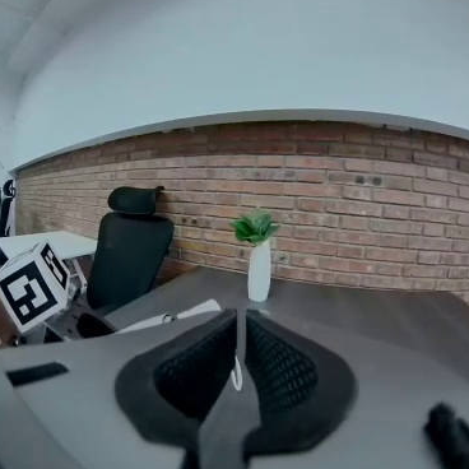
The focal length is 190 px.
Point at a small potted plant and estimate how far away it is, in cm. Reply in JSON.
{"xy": [255, 227], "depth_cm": 58.0}
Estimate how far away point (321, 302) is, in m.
0.60
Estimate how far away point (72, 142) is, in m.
1.09
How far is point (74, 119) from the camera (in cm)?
108.5
